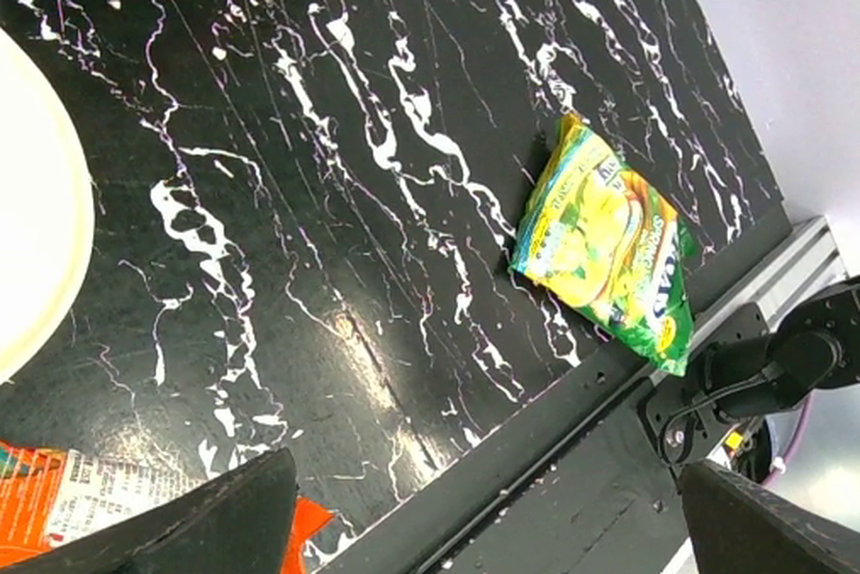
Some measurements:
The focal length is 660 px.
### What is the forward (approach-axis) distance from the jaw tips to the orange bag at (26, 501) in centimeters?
Approximately 3.6 centimeters.

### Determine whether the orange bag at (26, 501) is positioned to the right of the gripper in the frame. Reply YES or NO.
NO.

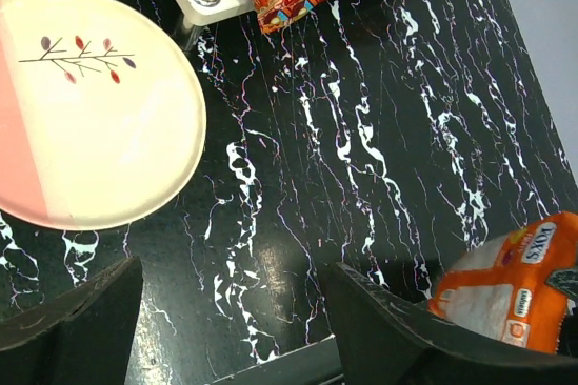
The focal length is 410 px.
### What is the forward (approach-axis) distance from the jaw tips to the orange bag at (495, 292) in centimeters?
Approximately 8.7 centimeters.

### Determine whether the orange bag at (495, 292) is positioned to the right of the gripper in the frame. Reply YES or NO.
YES.

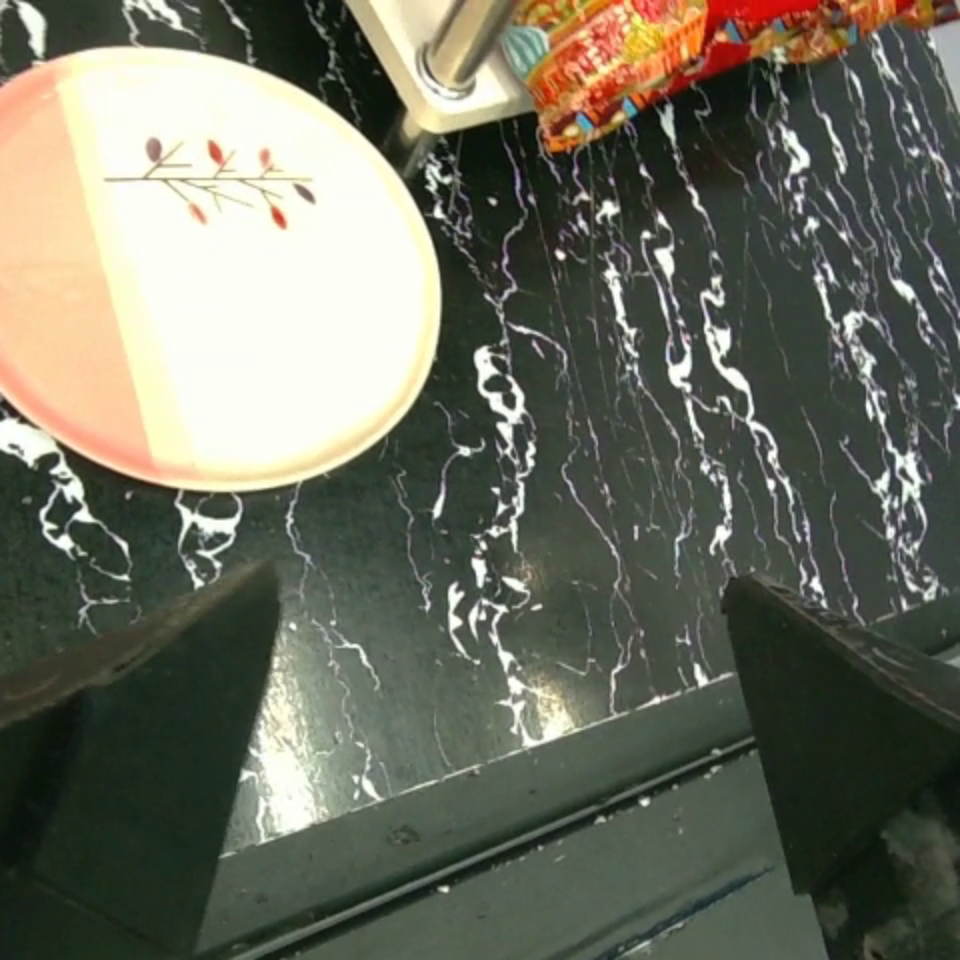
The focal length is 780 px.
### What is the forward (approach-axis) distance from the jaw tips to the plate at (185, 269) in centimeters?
Approximately 20.9 centimeters.

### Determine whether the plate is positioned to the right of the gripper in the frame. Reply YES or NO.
NO.

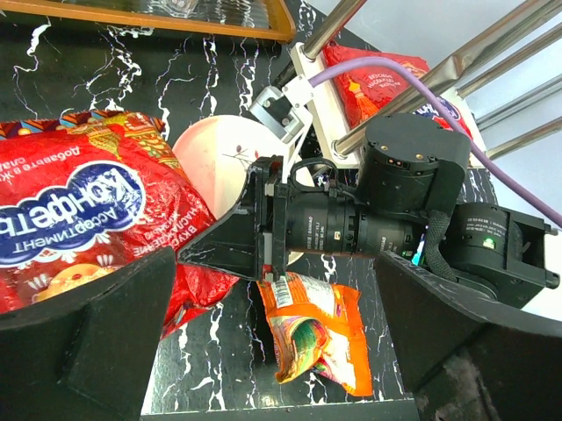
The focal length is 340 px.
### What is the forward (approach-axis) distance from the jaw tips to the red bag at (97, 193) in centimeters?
Approximately 11.1 centimeters.

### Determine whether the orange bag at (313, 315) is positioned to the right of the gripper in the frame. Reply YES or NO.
YES.

